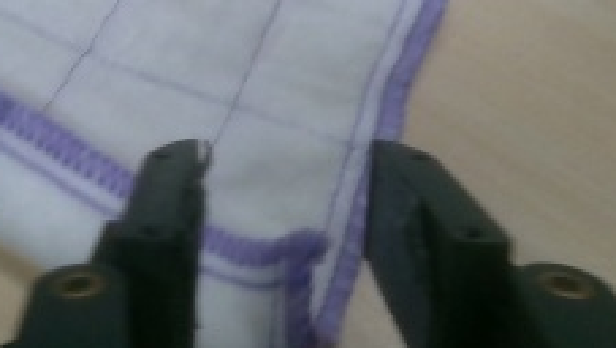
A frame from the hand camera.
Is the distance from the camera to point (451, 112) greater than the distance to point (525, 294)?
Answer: Yep.
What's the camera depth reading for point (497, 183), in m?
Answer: Around 0.160 metres.
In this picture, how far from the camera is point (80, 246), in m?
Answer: Around 0.114 metres.
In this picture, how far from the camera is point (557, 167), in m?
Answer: Around 0.165 metres.
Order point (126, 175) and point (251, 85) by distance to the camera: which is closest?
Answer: Point (126, 175).
